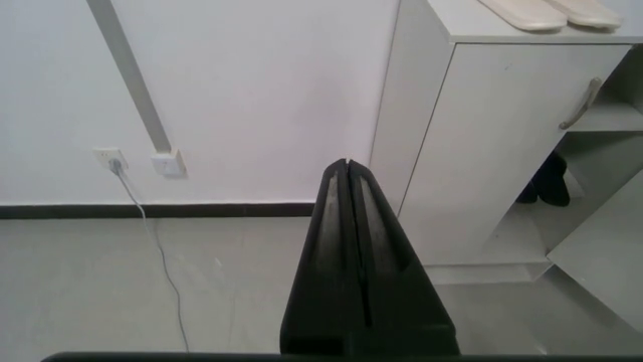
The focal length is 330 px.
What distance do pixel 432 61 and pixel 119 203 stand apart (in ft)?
3.643

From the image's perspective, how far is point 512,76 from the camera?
0.519 metres

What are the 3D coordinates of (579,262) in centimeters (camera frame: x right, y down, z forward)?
(74.2, 22.2, 91.9)

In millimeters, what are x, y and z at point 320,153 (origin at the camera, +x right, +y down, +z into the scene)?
(6, -99, 1029)

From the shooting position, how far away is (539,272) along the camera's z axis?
3.510 feet

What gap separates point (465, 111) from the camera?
0.561 m

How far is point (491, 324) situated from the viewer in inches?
41.23

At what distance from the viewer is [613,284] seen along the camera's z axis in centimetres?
86.0

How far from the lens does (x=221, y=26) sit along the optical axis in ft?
2.417

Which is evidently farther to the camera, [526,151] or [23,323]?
[23,323]

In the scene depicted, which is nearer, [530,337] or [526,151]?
[526,151]

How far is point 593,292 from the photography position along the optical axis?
3.001 feet

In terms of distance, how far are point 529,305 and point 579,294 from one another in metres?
0.202

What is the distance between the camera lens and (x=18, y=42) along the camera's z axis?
28.83 inches

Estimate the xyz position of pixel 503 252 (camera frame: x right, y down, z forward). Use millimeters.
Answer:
(584, 214, 1026)

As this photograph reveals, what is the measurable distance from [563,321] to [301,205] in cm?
95.6

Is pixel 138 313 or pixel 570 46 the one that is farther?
pixel 138 313

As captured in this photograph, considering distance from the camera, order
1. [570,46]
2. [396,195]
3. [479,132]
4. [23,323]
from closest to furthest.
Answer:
[570,46]
[479,132]
[396,195]
[23,323]

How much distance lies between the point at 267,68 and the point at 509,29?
535 mm

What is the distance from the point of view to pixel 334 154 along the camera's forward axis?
103.3 centimetres

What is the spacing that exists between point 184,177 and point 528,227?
114.9cm

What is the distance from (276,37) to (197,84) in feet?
0.789

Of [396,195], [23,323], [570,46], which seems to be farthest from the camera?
[23,323]
